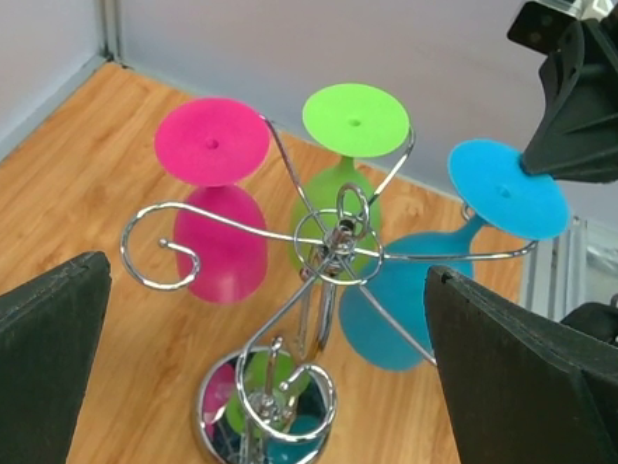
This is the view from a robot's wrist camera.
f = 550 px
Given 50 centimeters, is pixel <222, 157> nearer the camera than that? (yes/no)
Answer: yes
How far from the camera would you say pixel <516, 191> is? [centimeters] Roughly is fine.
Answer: 32 centimeters
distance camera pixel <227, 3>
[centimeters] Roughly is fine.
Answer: 78 centimeters
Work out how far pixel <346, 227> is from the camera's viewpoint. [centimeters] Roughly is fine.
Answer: 33 centimeters
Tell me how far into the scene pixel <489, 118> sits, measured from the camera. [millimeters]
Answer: 777 millimeters
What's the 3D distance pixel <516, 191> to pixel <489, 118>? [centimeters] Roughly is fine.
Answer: 49 centimeters
